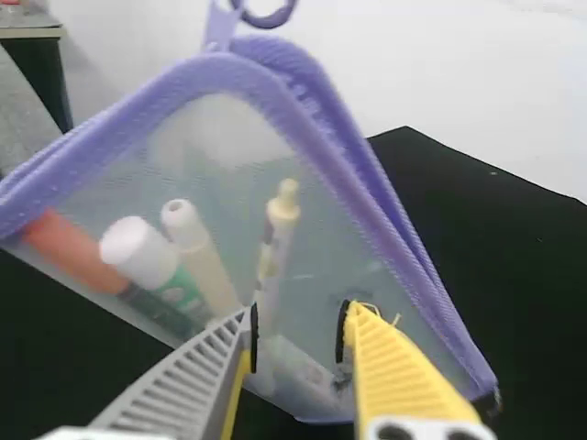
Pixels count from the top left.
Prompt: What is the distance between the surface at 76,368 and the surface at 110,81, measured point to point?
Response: 1.59 metres

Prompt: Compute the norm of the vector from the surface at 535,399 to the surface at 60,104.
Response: 1.79 metres

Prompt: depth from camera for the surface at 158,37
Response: 1.54 metres

